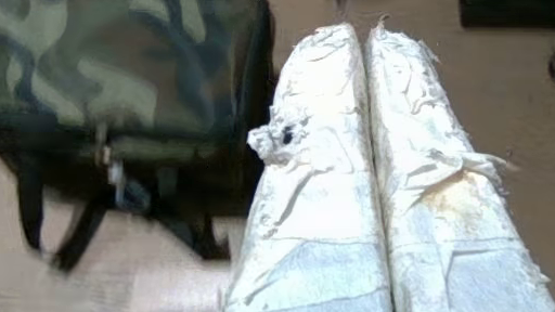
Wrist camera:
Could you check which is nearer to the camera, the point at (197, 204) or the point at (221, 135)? point at (221, 135)
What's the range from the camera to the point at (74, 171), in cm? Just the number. 76
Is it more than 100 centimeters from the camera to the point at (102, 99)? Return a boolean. false
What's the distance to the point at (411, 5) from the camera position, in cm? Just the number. 94
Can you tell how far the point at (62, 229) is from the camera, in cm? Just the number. 83
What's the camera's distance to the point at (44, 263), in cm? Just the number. 81
